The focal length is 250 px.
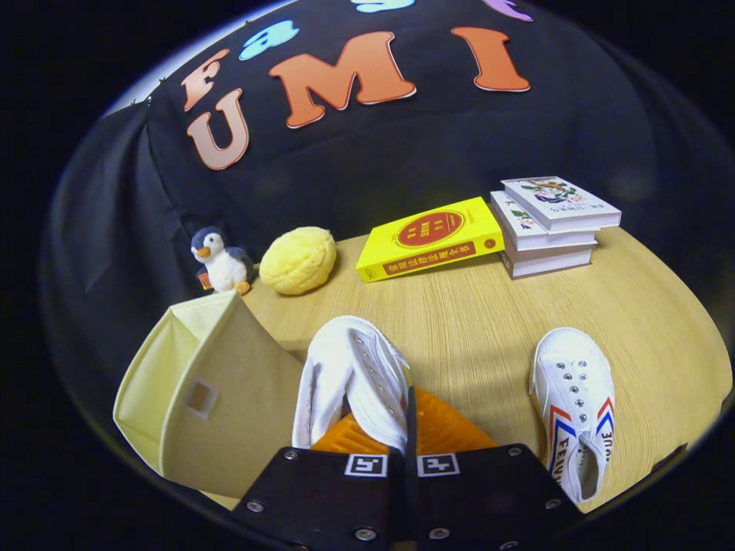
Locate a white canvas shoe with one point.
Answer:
(351, 379)

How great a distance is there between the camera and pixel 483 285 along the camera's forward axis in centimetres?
36.0

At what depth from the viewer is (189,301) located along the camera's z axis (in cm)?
27.2

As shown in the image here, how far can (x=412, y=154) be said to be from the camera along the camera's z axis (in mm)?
576

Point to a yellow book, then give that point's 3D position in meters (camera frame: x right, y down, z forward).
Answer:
[430, 237], at (0.109, -0.077, 0.425)

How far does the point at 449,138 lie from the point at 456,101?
125mm

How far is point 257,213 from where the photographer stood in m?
0.81

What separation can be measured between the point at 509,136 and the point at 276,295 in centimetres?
73.2

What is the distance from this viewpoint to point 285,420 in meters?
0.23

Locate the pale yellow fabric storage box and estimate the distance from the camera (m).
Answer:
(210, 405), 0.155 m

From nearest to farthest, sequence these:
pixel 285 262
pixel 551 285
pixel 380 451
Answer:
pixel 380 451 < pixel 551 285 < pixel 285 262

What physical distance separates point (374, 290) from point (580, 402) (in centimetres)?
36.8

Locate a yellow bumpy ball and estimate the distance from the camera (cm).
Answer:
(298, 260), 45.6 cm

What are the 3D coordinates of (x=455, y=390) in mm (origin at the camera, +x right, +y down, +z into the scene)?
(92, 143, 232)

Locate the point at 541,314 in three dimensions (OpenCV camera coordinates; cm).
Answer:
(22.8, 5.8, 27.1)

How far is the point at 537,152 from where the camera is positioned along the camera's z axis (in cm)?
47.7

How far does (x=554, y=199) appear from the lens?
34.2 cm

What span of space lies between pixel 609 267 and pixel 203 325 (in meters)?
0.64

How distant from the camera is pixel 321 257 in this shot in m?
0.47

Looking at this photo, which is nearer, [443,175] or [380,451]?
[380,451]

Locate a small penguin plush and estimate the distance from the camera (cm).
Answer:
(221,262), 59.3 cm

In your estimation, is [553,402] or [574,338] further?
[574,338]

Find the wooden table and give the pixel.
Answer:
(478, 321)
